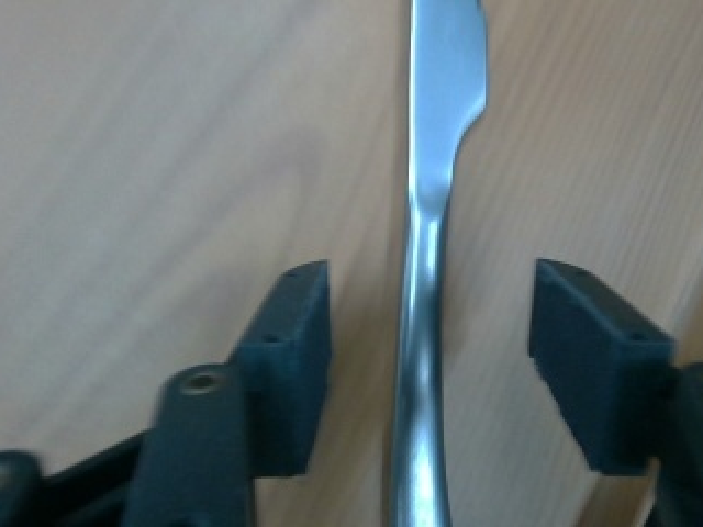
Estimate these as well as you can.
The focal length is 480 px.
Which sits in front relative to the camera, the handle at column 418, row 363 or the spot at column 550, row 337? The spot at column 550, row 337
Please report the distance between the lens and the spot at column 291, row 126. 12.7 cm
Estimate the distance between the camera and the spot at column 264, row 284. 12.5 cm
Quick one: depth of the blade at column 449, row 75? 12.6 cm
